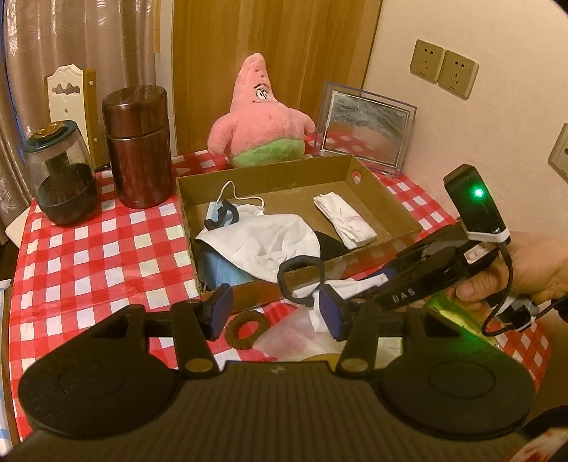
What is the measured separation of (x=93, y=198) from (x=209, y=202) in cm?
21.9

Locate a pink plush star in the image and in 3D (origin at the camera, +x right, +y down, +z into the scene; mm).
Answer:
(261, 117), at (-28, -190, 443)

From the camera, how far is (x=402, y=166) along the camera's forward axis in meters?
0.57

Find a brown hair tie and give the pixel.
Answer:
(245, 329)

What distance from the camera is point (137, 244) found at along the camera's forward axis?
36.9cm

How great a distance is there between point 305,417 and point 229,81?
0.57 metres

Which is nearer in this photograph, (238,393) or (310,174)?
(238,393)

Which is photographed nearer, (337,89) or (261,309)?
(261,309)

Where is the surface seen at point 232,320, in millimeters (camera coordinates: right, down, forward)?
(-54, 114, 301)

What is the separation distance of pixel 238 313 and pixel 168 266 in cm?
12.5

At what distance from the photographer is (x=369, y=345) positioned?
0.07 metres

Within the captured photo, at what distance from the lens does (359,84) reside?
25.31 inches

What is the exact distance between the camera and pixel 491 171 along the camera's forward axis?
1.310 ft

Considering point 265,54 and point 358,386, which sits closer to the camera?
point 358,386

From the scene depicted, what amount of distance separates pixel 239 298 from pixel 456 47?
2.057 ft

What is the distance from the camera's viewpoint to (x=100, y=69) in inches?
34.77

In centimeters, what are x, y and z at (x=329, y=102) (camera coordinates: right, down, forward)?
(11.6, -26.8, 53.1)

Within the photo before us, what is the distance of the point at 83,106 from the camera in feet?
2.15

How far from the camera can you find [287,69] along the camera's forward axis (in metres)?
0.53
